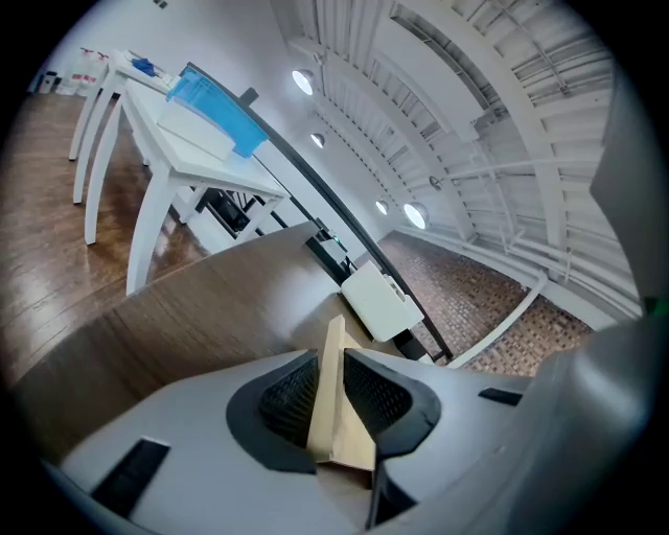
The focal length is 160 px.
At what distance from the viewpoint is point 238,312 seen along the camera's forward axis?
154mm

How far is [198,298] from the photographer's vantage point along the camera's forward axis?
0.122 meters

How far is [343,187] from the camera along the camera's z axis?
202.78 inches

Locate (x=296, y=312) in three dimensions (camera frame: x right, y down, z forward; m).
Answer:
(-0.062, 0.076, 0.243)

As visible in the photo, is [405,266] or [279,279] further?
[405,266]

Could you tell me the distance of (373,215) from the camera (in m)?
5.555

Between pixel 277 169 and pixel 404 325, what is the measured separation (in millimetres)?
5925

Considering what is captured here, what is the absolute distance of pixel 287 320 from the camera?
21.5cm

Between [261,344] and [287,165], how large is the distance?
5.921 meters

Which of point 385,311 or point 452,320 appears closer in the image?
point 385,311

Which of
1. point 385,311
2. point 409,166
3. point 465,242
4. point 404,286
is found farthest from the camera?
point 409,166

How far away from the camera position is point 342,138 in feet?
14.867

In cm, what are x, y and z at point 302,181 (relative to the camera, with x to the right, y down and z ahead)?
(-110.0, -288.0, 493.4)

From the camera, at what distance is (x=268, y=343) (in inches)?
6.31

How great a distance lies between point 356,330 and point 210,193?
1.485 m

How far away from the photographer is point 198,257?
936 mm

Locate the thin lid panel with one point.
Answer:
(351, 445)

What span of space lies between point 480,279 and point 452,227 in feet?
6.212
